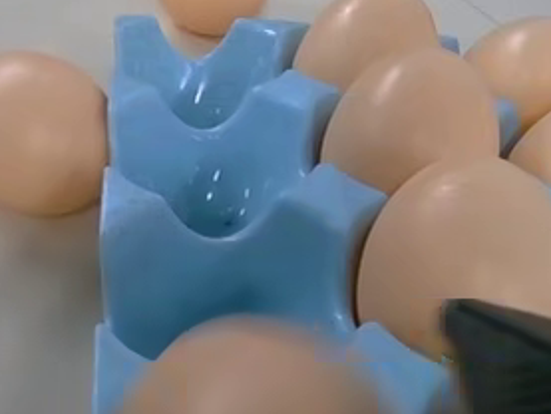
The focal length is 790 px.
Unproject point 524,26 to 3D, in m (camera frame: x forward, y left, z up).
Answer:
(0.239, -0.070, 0.051)

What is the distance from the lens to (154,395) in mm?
99

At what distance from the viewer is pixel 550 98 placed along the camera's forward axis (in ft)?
0.735

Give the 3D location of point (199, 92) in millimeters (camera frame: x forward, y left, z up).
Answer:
(234, 23, 34)

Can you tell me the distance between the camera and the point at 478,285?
149 millimetres

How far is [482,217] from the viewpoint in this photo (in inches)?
6.02

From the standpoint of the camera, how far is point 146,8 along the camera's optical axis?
1.023ft

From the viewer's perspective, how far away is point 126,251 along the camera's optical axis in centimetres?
15.1

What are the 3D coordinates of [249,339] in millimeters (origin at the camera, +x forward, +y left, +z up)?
(102, 4, -17)

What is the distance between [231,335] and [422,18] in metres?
0.150

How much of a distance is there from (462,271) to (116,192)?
0.228 feet

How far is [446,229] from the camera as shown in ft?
0.500

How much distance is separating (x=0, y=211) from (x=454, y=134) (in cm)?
11.5

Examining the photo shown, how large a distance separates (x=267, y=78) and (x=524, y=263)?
0.341 ft

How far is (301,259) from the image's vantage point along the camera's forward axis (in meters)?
0.163

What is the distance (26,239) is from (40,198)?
13mm

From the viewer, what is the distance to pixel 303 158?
0.629ft

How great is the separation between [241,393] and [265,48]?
15.8cm
